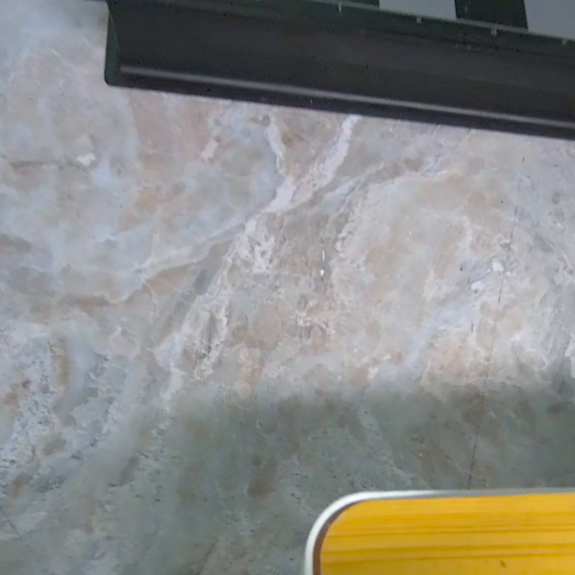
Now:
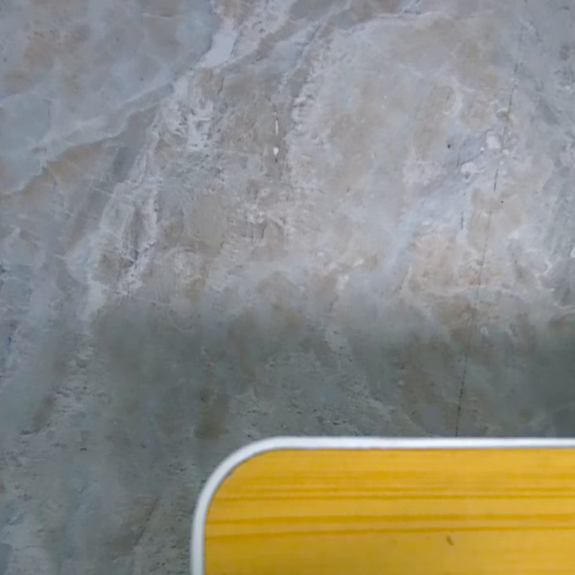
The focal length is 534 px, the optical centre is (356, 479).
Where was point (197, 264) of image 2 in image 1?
[257, 357]
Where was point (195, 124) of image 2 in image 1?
[260, 252]
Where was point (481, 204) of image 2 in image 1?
[488, 313]
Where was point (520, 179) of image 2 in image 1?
[520, 294]
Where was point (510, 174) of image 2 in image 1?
[512, 290]
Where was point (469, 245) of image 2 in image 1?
[478, 345]
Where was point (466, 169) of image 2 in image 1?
[475, 286]
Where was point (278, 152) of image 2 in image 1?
[324, 273]
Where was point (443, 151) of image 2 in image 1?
[456, 272]
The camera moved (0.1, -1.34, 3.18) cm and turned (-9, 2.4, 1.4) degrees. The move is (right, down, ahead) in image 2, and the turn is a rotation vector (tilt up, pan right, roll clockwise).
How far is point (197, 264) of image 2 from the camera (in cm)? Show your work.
Match in image 1: (257, 357)
Lens distortion: small, but non-square pixels can throw off triangulation
Depth by eye ≈ 18.1 cm
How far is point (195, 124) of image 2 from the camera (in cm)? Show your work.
Match in image 1: (260, 252)
Lens distortion: small, but non-square pixels can throw off triangulation
Depth by eye ≈ 18.5 cm
